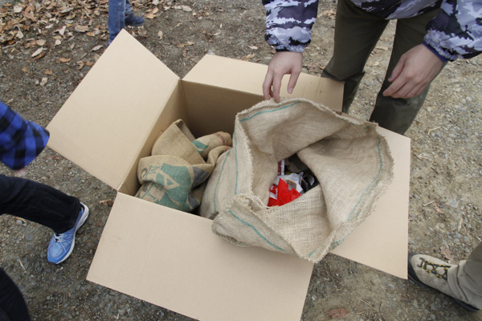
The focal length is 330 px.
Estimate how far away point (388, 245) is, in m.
0.746
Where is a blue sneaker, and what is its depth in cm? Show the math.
Location: (66, 239)
Edge pixels: (51, 262), (87, 207)
Apparent size = √((87 − 51)² + (262 − 207)²) = 66 px
Physical size ≈ 25.0 cm
Depth = focal length × physical size ÷ apparent size = 330 × 25.0 ÷ 66 = 125.0 cm
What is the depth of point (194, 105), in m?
1.148
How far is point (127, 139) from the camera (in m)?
0.884
